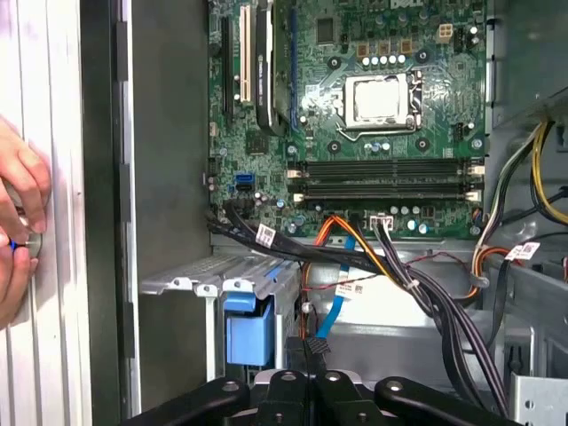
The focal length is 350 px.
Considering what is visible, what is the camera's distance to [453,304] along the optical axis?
0.797 ft

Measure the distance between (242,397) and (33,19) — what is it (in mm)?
494

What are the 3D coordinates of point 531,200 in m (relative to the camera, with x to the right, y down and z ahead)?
(0.209, -0.015, 0.293)

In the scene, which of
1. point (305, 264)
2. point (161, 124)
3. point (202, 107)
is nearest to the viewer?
point (161, 124)

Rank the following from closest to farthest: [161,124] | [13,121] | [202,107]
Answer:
[161,124] → [202,107] → [13,121]

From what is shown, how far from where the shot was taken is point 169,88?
10.35 inches

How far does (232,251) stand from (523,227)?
0.260 meters

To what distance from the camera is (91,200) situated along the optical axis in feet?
0.621

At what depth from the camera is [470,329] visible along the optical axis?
0.231 meters

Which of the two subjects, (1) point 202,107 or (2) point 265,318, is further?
(1) point 202,107

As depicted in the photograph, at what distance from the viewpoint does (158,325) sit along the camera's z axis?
251 millimetres

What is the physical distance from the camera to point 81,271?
40.1 cm

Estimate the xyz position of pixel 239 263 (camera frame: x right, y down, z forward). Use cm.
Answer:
(-3.5, 3.6, 28.5)

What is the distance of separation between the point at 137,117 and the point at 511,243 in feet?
1.007

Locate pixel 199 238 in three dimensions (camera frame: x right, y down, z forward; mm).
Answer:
(-76, 18, 321)

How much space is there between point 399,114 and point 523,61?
3.57 inches

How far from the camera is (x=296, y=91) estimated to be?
32.0 cm

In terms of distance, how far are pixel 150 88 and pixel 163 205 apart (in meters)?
0.081

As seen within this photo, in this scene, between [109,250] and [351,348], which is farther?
[351,348]

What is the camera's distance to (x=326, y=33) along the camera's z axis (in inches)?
12.37

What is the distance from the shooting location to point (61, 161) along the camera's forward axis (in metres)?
0.401

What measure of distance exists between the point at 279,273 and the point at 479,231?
0.177m
